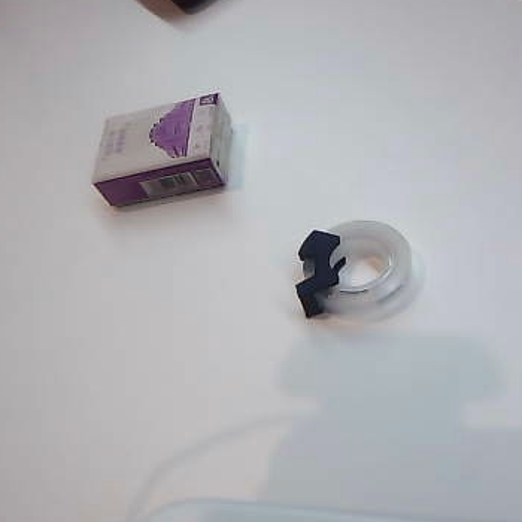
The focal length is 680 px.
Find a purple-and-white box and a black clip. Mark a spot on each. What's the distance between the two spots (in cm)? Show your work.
Purple-and-white box: pixel (169, 149), depth ≈ 38.1 cm
Black clip: pixel (318, 243), depth ≈ 31.9 cm
Offset in the image plane ≈ 9.7 cm
Depth offset = 38.1 - 31.9 = 6.2 cm
Distance = sqrt(offset in the image plane^2 + depth offset^2) = sqrt(9.7^2 + 6.2^2) = 11.5 cm
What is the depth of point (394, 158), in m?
0.355
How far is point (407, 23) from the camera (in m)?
0.413
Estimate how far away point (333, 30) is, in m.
0.436
